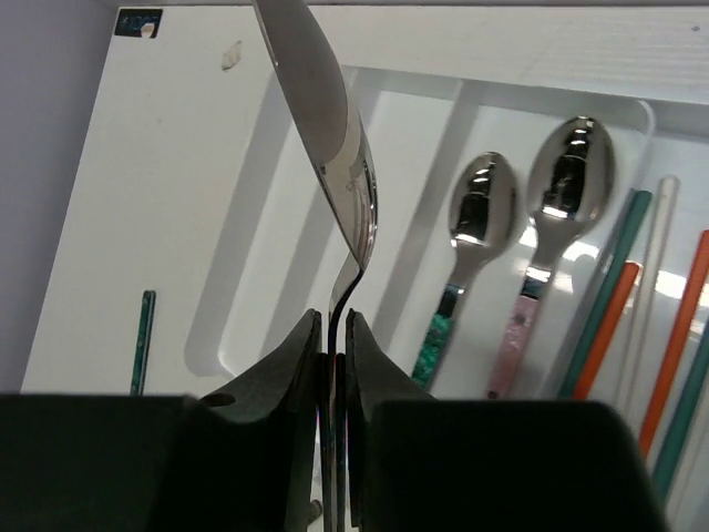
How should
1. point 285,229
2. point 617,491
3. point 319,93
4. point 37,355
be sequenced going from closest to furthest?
1. point 617,491
2. point 319,93
3. point 285,229
4. point 37,355

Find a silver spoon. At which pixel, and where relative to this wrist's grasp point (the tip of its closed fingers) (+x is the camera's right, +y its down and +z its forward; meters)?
[322, 105], offset (-0.002, -0.057, -0.043)

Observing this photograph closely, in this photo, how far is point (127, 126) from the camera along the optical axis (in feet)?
1.710

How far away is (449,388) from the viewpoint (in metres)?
0.265

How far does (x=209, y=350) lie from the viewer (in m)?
0.378

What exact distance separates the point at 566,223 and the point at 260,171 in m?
0.238

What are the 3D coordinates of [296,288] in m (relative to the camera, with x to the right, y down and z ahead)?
(-0.044, 0.012, 0.324)

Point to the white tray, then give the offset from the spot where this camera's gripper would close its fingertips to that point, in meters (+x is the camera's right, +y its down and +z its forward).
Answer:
(388,165), offset (0.030, -0.092, 0.155)

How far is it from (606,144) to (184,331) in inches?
14.98

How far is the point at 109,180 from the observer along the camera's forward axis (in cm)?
53.6

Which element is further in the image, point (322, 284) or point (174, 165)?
point (174, 165)

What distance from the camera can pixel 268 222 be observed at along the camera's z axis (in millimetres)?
369

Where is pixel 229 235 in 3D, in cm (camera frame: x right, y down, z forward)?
(-10.3, -3.0, 35.7)

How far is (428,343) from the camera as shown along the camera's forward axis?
266mm

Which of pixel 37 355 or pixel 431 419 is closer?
pixel 431 419

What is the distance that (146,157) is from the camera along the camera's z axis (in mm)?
491

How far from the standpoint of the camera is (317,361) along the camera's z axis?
4.28 inches

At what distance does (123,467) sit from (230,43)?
47.1 centimetres

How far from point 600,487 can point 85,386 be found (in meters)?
0.617
